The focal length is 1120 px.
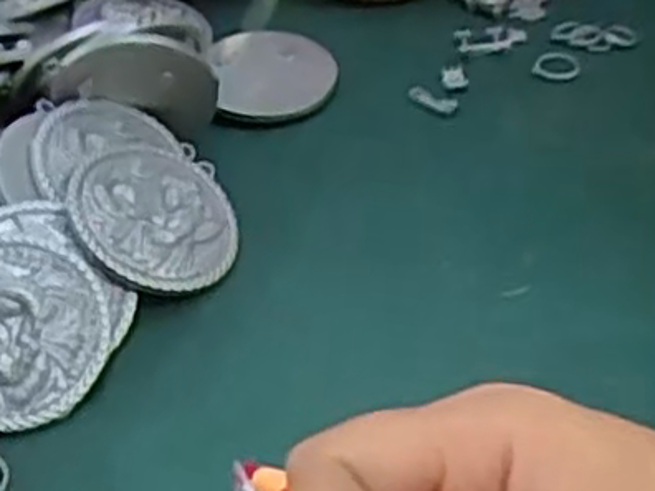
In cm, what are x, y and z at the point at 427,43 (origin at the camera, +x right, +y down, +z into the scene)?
(5.2, -10.6, 58.5)

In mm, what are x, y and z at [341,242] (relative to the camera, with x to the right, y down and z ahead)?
(6, -2, 486)

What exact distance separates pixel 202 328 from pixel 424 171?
0.136 metres

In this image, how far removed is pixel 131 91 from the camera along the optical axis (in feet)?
1.655

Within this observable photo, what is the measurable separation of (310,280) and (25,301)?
0.377ft

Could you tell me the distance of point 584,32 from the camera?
23.04 inches

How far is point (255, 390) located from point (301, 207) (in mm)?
112

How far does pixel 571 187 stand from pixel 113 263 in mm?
205

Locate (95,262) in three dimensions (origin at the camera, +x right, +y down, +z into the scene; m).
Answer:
(-0.092, 0.007, 0.442)

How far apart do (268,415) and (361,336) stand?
5.0 centimetres

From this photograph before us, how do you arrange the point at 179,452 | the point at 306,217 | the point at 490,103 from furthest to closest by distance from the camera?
the point at 490,103 → the point at 306,217 → the point at 179,452

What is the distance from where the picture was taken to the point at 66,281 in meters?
0.430

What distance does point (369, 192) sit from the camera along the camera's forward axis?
506mm

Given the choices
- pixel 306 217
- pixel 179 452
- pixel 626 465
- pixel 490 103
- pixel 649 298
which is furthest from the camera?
pixel 490 103

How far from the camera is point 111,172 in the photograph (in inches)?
18.46

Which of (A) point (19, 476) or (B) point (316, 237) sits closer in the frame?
(A) point (19, 476)

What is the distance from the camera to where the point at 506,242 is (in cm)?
48.0

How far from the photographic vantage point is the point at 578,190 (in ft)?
1.642

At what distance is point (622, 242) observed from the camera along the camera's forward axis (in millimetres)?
476

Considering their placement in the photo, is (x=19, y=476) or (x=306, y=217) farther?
(x=306, y=217)

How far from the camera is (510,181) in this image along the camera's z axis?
510mm

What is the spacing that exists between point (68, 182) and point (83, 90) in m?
0.054

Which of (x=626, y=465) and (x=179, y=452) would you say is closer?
(x=626, y=465)
